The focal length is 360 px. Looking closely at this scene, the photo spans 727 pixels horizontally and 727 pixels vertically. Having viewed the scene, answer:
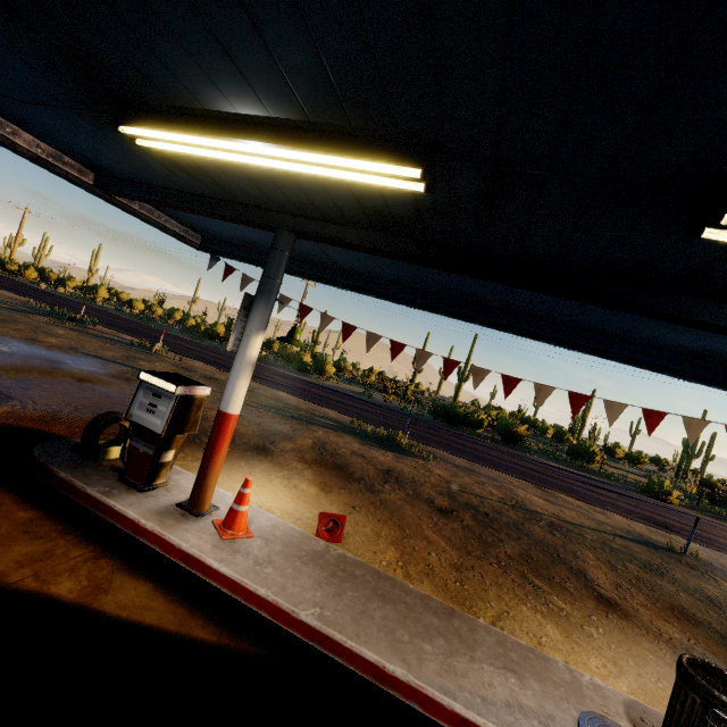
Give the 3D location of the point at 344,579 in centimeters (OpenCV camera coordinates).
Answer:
(-23, 261, 438)

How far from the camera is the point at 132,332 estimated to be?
21656 millimetres

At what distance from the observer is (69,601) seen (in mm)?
3158

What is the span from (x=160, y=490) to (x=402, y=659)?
372 centimetres

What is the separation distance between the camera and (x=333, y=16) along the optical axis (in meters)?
1.75

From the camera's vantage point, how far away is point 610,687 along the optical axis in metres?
4.00

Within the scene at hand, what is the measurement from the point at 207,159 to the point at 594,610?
27.7 ft

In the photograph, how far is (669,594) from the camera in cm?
726

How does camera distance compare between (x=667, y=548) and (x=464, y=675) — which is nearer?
(x=464, y=675)

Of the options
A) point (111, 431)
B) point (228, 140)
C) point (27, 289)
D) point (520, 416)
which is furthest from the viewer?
point (520, 416)

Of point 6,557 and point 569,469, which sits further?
point 569,469

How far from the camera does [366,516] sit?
264 inches

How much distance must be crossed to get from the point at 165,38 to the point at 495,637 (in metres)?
6.22

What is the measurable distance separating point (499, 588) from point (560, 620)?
90 centimetres

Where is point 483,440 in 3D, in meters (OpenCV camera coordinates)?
(7.41, 4.74, 22.48)

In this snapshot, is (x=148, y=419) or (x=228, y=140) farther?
(x=148, y=419)

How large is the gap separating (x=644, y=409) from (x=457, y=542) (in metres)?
3.89

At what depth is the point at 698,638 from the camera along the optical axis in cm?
598

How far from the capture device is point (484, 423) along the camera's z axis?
25297 mm

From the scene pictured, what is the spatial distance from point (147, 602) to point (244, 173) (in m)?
4.38

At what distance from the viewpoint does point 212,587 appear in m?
3.85

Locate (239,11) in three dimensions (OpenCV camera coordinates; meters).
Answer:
(-0.65, -1.83, 1.89)

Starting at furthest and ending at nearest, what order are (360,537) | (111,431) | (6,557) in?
(111,431), (360,537), (6,557)
